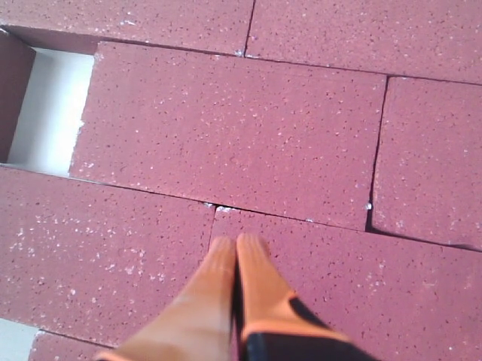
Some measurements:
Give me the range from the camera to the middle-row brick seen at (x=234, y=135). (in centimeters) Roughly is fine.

Roughly 29 centimeters.

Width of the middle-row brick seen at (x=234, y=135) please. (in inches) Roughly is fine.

Somewhere near 5 inches.

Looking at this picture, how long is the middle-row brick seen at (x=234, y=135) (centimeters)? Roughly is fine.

close to 24 centimeters

